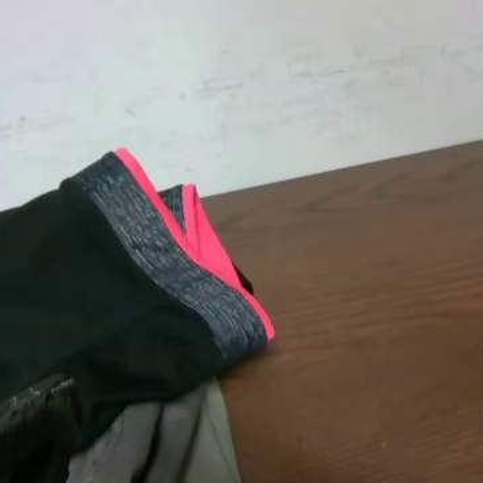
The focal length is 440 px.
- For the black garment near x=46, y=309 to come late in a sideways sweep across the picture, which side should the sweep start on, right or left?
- Right
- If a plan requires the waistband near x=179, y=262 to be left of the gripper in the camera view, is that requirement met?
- Yes
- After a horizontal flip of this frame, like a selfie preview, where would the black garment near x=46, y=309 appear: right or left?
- Right
